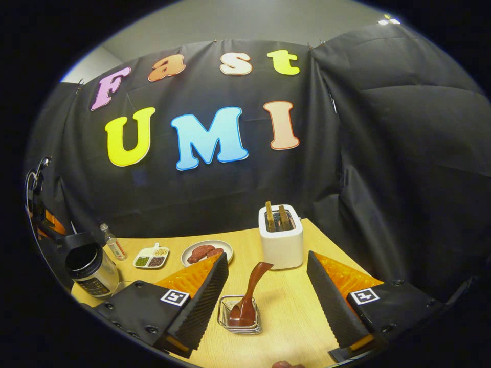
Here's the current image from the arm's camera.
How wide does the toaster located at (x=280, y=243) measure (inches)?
4.5 in
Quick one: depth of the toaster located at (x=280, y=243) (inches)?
16.4 in
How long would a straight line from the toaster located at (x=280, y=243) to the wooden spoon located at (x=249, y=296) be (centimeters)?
19.9 cm
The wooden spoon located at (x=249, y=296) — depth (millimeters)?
241 mm
